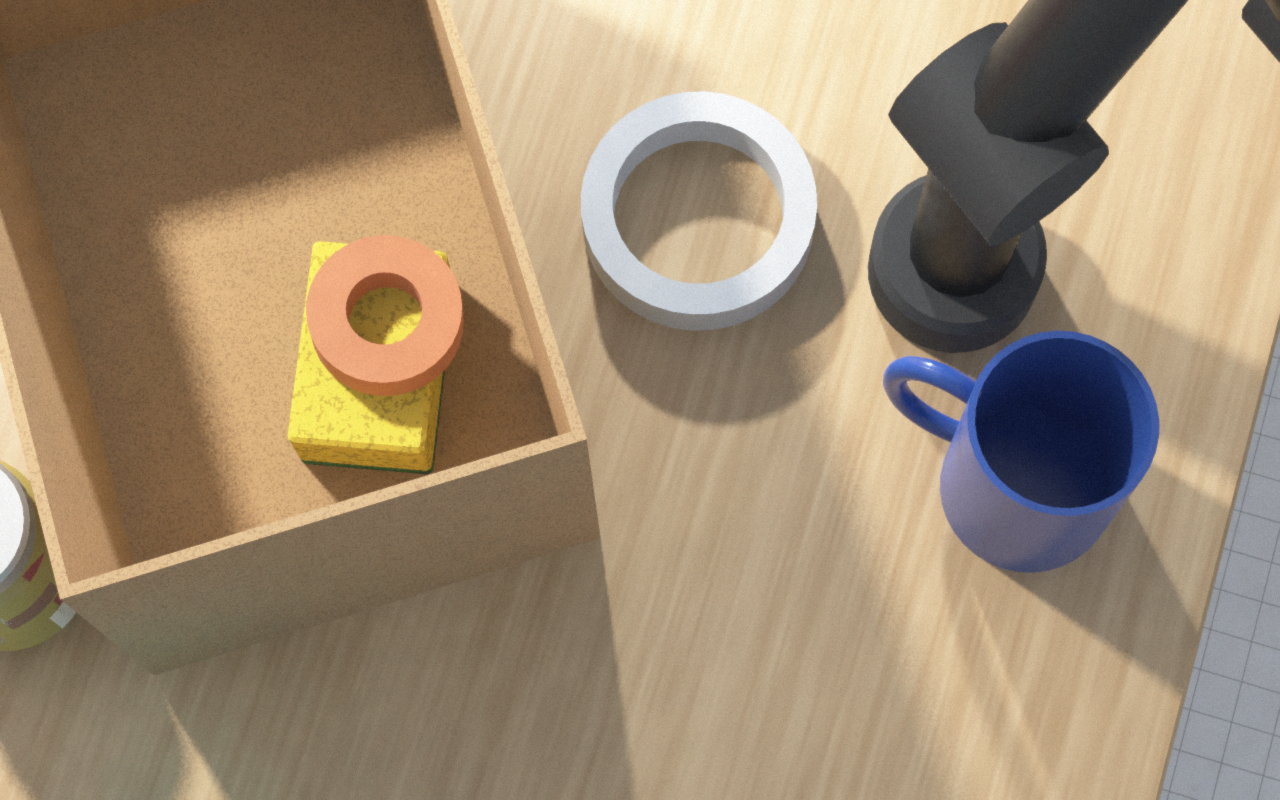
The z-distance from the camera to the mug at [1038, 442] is 1098 mm.
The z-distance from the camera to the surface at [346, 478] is 1100 mm.
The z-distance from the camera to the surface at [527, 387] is 1110 mm.
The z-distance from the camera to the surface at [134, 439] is 1106 mm.
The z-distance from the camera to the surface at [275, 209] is 1134 mm.
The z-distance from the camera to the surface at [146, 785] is 1069 mm.
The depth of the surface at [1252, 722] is 1932 mm.
